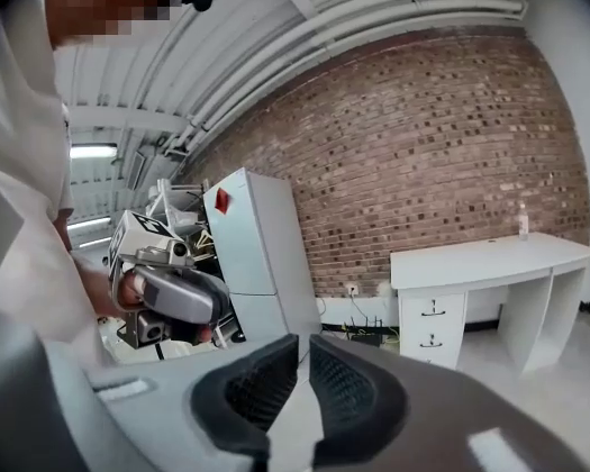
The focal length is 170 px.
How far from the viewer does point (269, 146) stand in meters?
1.675

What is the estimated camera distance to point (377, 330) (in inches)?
51.17

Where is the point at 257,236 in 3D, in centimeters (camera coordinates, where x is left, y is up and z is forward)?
(23.9, -0.2, 108.3)

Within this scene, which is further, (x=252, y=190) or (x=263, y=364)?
(x=252, y=190)

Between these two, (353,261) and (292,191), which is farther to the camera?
(292,191)

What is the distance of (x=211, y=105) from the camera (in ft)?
4.826

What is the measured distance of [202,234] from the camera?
169.8 cm

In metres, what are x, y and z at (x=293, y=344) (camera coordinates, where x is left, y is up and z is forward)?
(0.001, -0.065, 0.090)

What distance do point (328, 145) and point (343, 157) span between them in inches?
6.92

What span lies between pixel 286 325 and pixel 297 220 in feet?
2.896

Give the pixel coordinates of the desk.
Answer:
[492, 262]

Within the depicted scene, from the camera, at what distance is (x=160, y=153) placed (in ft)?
6.838

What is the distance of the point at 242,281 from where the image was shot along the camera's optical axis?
4.054ft

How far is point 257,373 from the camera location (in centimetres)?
6.0

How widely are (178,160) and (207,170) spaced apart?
604mm

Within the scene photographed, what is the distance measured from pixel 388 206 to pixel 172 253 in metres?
1.355

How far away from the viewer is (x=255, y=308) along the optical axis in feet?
4.002

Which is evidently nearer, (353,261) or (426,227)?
(426,227)
